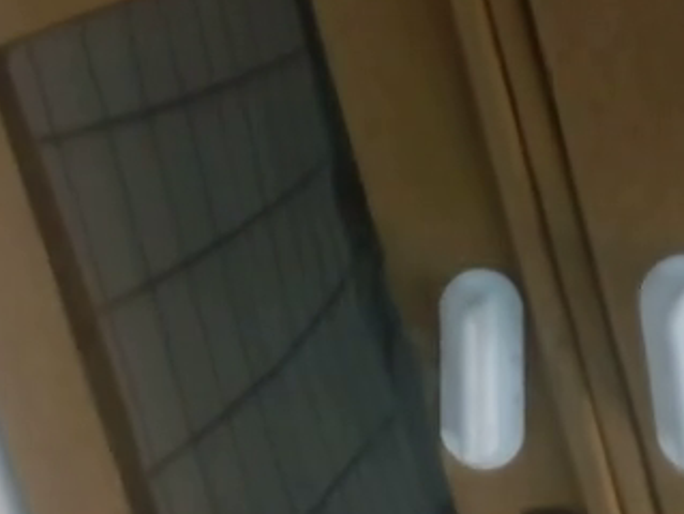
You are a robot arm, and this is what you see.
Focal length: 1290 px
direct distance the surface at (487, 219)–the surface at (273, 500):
8 centimetres
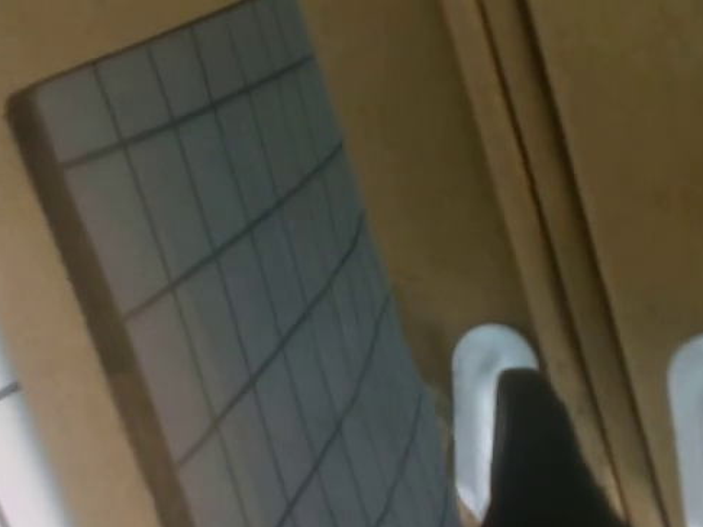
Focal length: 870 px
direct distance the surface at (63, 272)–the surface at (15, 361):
3 centimetres
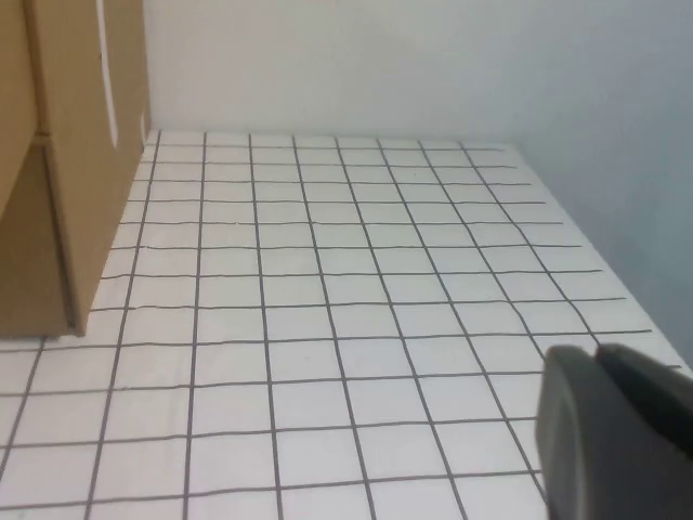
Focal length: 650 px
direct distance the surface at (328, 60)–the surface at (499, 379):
42 centimetres
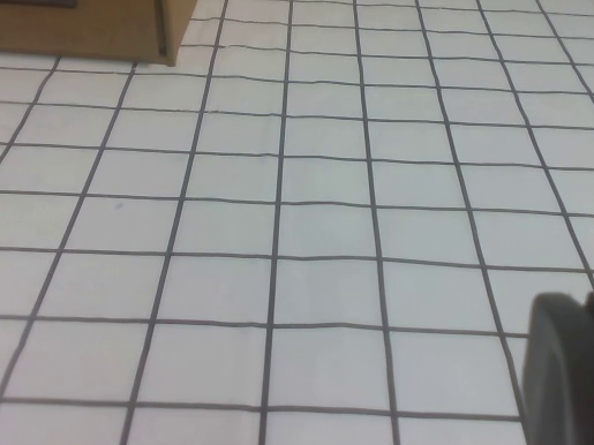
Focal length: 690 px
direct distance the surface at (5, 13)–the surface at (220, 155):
17 centimetres
